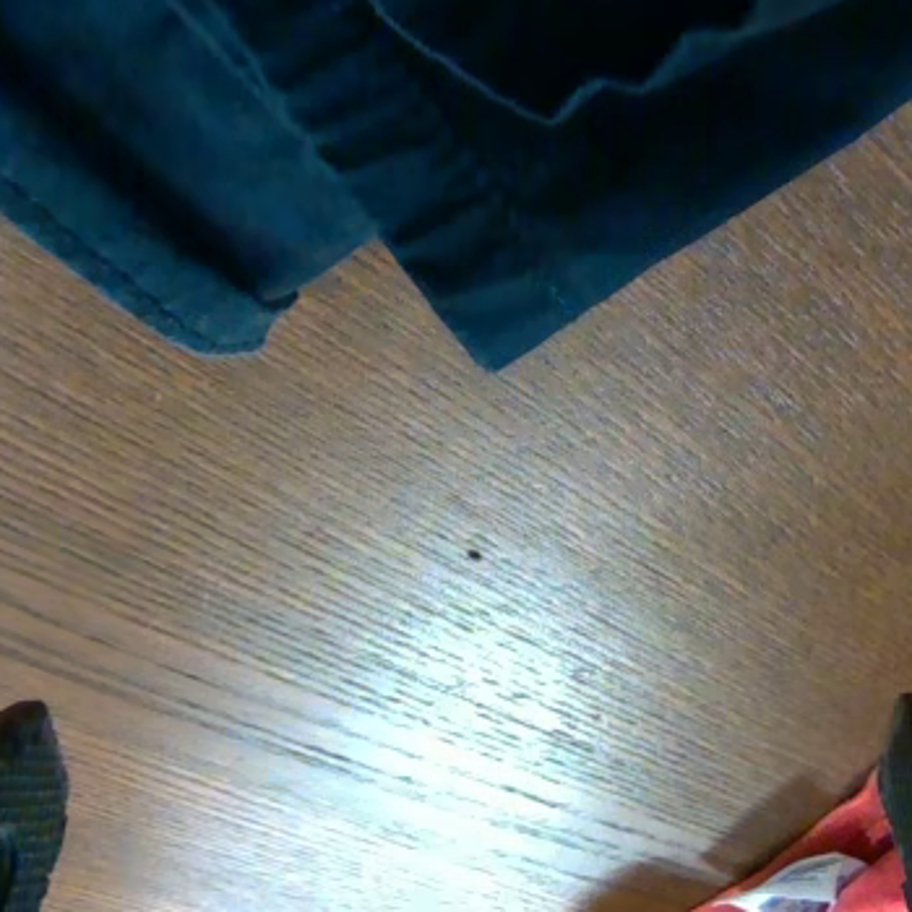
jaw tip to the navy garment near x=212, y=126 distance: 7 centimetres.
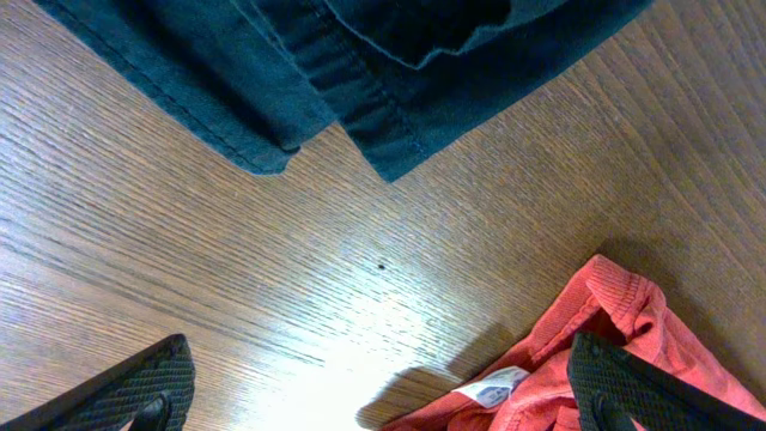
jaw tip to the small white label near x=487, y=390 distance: 13 centimetres.
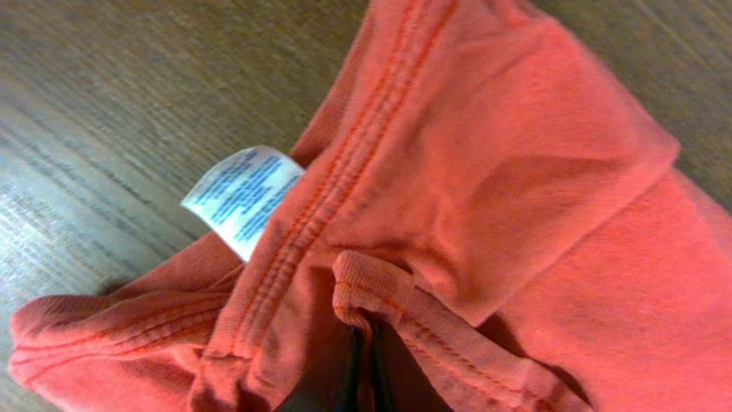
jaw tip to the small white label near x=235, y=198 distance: 5 centimetres.
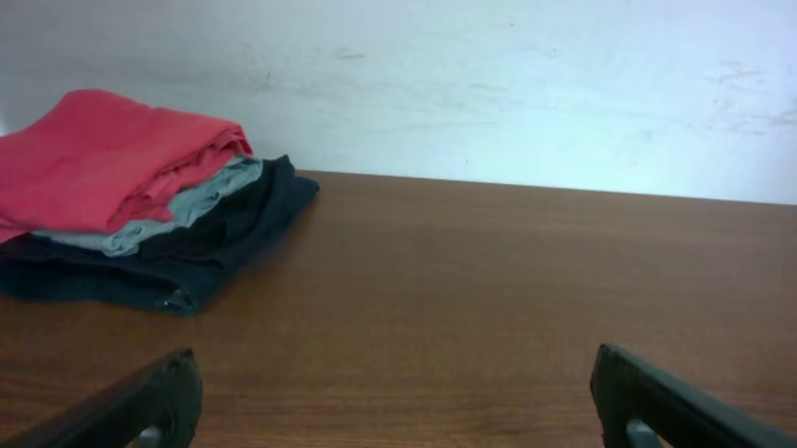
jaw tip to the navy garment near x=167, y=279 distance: 30 centimetres.
